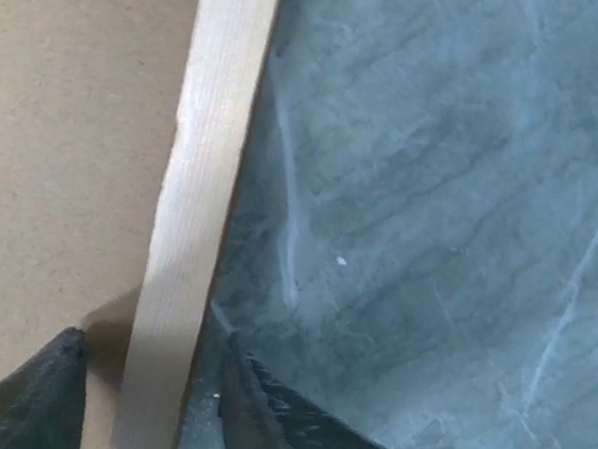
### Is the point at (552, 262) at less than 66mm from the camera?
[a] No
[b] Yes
[a] No

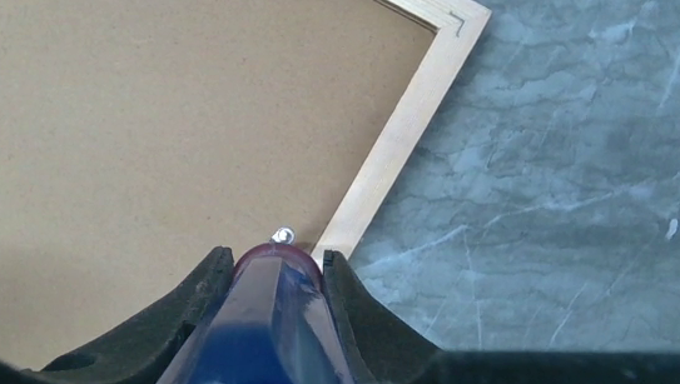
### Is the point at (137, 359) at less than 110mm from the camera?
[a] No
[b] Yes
[b] Yes

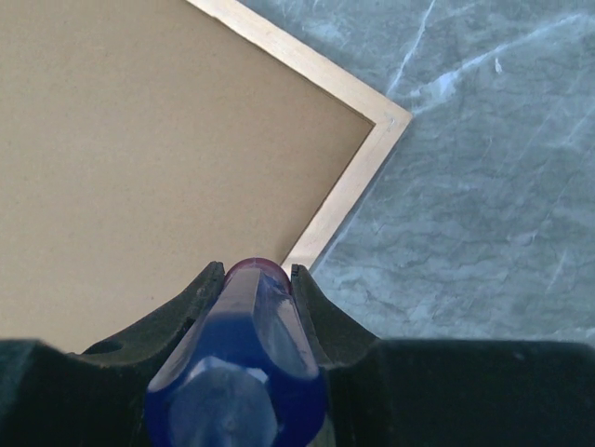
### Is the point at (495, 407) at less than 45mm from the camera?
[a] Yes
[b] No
[a] Yes

